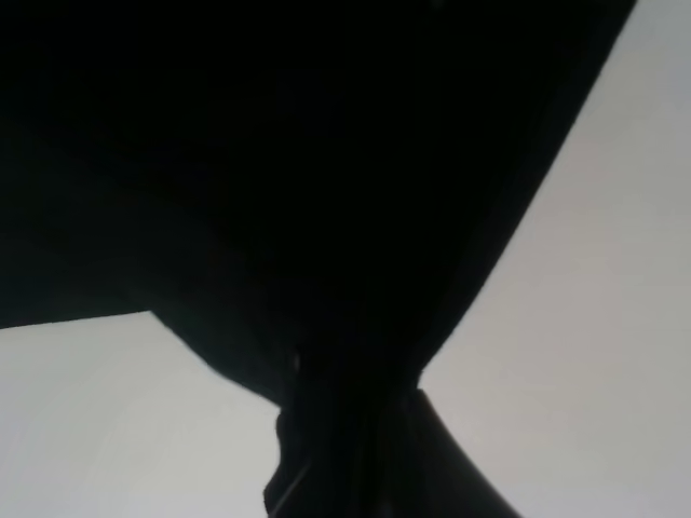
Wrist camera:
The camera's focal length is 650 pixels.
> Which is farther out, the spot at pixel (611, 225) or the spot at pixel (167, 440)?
It would be the spot at pixel (167, 440).
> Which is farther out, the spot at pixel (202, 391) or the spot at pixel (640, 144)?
It would be the spot at pixel (202, 391).
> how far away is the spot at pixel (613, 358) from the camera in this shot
Somewhere near 28 centimeters.
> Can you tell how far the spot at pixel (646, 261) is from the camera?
Depth: 27 centimeters.
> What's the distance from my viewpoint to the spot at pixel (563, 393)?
29 centimeters.
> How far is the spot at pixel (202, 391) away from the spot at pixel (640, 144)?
I'd say 21 centimeters.
